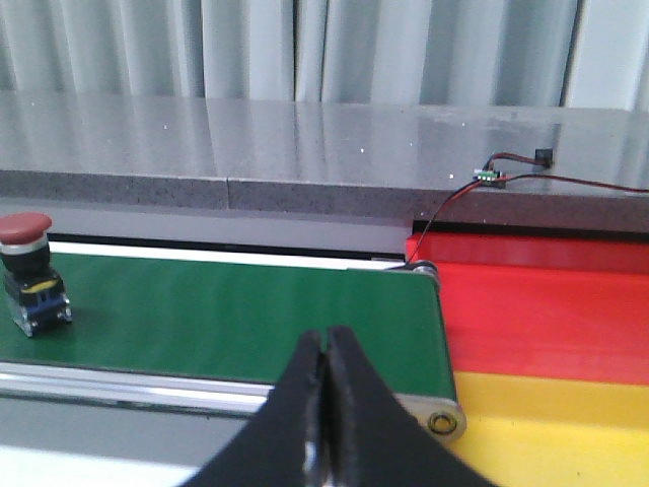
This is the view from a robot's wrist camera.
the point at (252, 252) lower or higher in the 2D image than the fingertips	higher
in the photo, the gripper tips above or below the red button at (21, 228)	below
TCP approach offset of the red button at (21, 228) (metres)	0.209
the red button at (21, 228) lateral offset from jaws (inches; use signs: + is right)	-7.9
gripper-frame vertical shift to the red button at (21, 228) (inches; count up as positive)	-1.7
